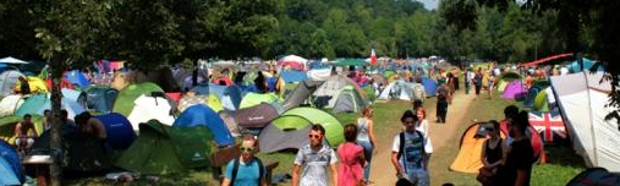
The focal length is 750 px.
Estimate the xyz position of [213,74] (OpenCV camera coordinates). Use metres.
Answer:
(-5.70, -1.12, 44.46)

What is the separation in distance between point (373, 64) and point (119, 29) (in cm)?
5798

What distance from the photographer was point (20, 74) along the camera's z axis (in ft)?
102

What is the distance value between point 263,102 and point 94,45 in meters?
11.4

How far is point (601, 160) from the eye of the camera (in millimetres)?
13283

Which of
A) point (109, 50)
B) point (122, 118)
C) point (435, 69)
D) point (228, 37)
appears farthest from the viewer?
point (435, 69)

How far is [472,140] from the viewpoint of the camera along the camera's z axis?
13.9 metres

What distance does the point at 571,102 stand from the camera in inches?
550

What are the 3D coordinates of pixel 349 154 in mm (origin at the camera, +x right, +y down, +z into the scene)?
(425, 672, 8208)

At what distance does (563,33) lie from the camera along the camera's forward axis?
7451 millimetres

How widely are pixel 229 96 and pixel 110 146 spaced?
1062 centimetres

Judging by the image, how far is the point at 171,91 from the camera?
34.3m

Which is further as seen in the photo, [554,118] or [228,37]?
[228,37]

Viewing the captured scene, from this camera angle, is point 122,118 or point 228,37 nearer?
point 122,118

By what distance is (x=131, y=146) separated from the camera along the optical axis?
44.1 feet

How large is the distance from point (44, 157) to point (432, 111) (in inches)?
752

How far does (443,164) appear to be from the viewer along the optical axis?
1461 centimetres

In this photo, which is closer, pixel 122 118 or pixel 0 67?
pixel 122 118

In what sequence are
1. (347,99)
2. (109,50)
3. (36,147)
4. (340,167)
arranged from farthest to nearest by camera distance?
(347,99), (36,147), (109,50), (340,167)

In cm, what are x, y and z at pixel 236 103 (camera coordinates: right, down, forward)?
(-243, 34, 2492)

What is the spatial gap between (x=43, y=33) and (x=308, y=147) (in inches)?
161

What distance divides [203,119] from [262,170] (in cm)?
897

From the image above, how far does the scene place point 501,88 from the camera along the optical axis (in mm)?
40169
